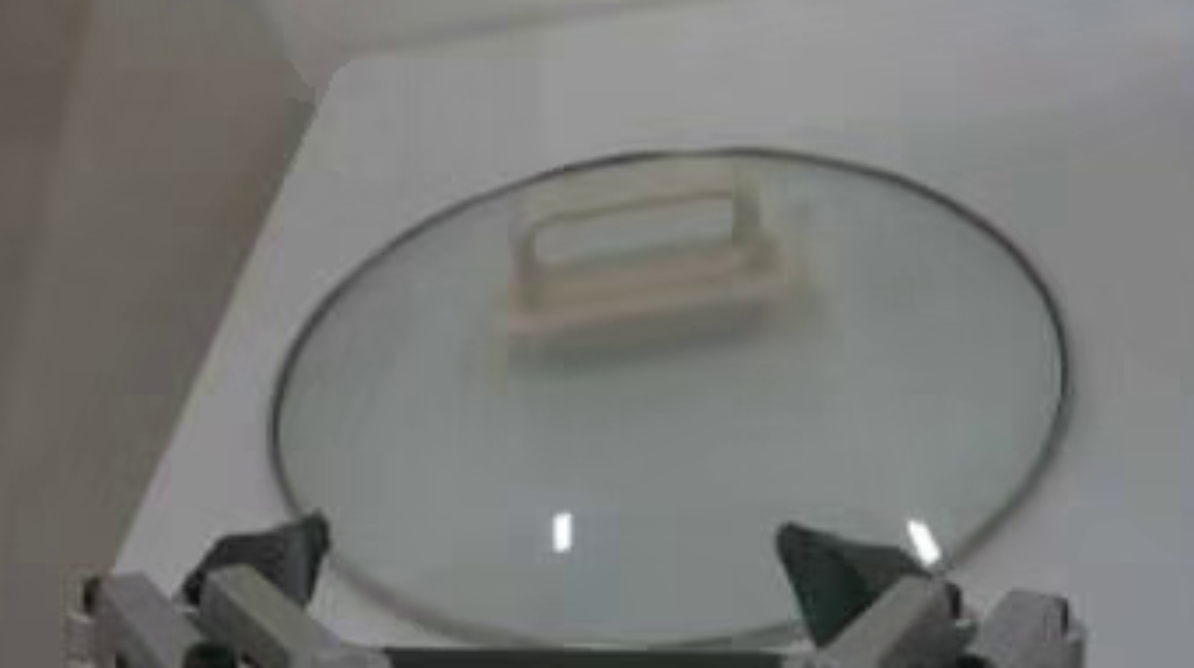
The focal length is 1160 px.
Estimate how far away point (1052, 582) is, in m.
0.311
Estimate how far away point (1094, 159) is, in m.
0.477
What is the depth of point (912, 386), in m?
0.383
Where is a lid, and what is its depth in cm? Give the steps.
Pixel: (684, 351)
Opposite edges: (278, 396), (1066, 396)
Span in the image = 1066 - 278 = 788 px
Actual span ~ 27.5 cm
Depth = focal length * actual span / span in the image = 1160 * 27.5 / 788 = 40.5 cm
